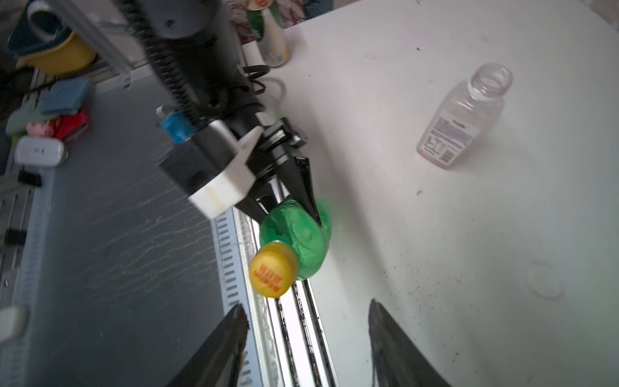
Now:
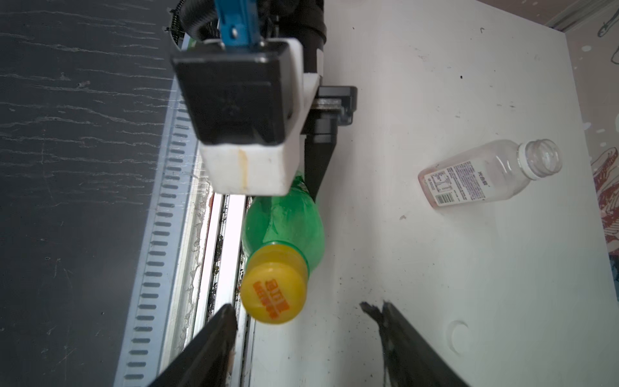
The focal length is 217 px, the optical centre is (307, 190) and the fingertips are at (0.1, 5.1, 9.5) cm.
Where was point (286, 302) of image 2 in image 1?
[277, 275]
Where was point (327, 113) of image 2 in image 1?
[279, 143]
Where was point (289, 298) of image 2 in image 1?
[278, 272]
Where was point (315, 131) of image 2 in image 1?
[275, 158]
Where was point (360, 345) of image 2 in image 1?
[431, 327]
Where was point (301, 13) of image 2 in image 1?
[235, 102]
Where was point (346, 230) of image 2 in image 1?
[371, 228]
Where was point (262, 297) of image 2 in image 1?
[263, 279]
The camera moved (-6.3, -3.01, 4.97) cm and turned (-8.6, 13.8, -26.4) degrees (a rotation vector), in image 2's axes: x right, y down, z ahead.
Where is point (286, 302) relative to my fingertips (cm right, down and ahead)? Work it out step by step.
Same point in image 1: (277, 275)
Lens distortion: small
With the camera's turn undone = (277, 275) rotated by (8.6, -13.8, 26.4) degrees = (195, 211)
Disparity in x = 195 - 286 = -91 px
Pixels from centre = 195 - 307 = -112 px
Depth = (focal length * move right - pixels from centre * move ahead) / disparity = (217 * (-6.3) - (-112) * 4.97) / (-91) = (-1367.1 - (-556.64)) / (-91) = -810.46 / (-91) = 8.9 cm
Right of the camera: about -0.9 cm
Down from the camera: about 4.3 cm
From the fingertips = (right, down, depth) - fingertips = (-0.9, 4.3, 8.9) - (0.1, 5.1, 9.5) = (-1.0, -0.8, -0.6) cm
Between the fingers? yes
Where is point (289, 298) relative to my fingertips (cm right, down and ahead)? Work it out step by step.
Same point in image 1: (278, 272)
Lens distortion: small
With the camera's turn undone = (278, 272) rotated by (8.6, -13.8, 26.4) degrees = (198, 208)
Disparity in x = 198 - 289 = -91 px
Pixels from centre = 198 - 307 = -109 px
Depth = (focal length * move right - pixels from centre * move ahead) / disparity = (217 * (-6.3) - (-109) * 4.97) / (-91) = (-1367.1 - (-541.73)) / (-91) = -825.37 / (-91) = 9.1 cm
Right of the camera: about -0.8 cm
Down from the camera: about 4.2 cm
From the fingertips = (right, down, depth) - fingertips = (-0.8, 4.2, 9.1) - (0.1, 5.1, 9.5) = (-0.9, -0.9, -0.4) cm
Between the fingers? yes
